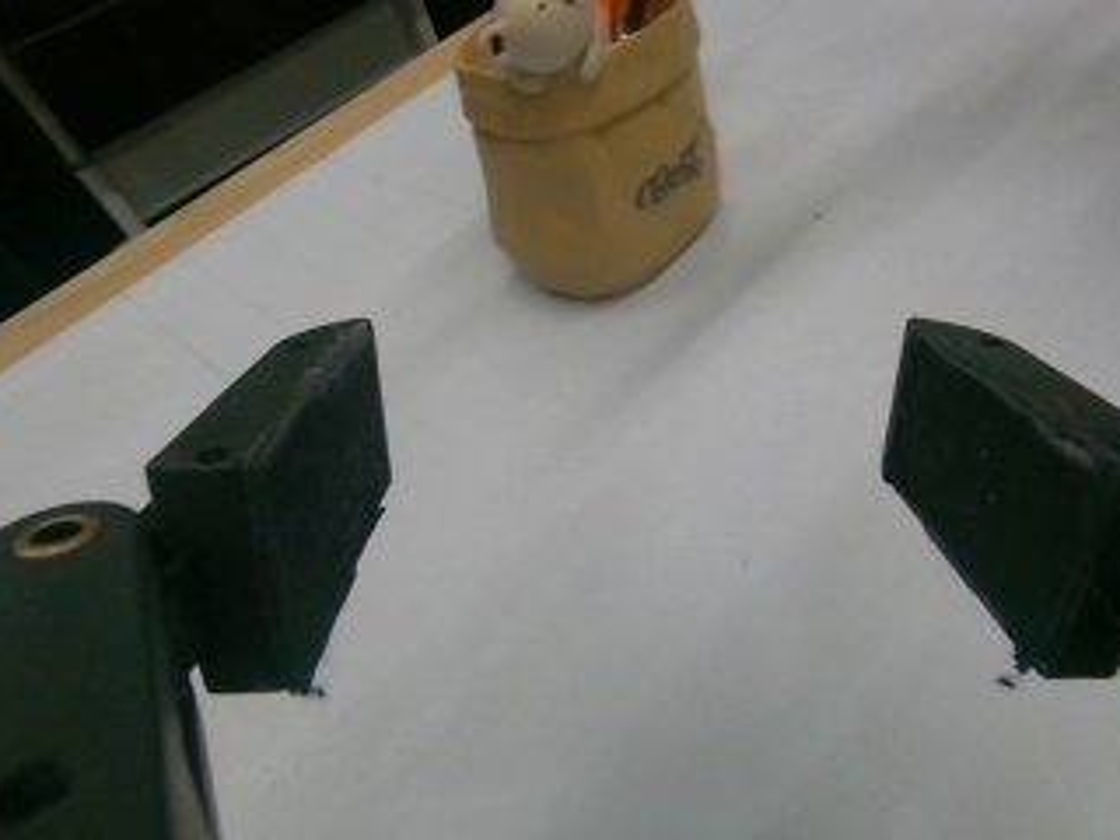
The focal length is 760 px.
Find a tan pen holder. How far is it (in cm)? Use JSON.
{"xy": [596, 148], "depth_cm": 22.1}
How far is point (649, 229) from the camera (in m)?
0.244
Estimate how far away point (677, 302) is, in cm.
25.1
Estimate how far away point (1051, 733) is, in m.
0.142
